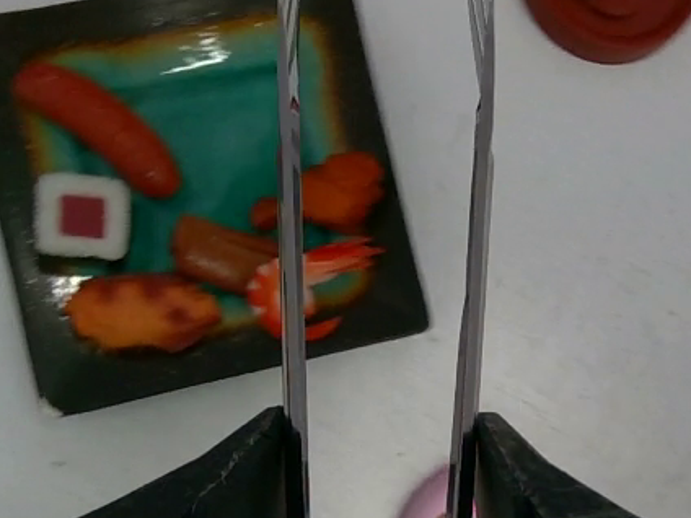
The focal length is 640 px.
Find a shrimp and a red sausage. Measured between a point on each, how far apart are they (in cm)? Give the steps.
Shrimp: pixel (336, 258), depth ≈ 33.9 cm
Red sausage: pixel (67, 98), depth ≈ 32.0 cm
Gap across the image ≈ 15.5 cm
Depth gap = 33.9 - 32.0 = 1.9 cm
Total distance = √(gap across the image² + depth gap²) = √(15.5² + 1.9²) = 15.6 cm
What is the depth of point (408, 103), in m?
0.38
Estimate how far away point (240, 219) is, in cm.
35.0
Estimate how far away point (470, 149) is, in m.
0.38
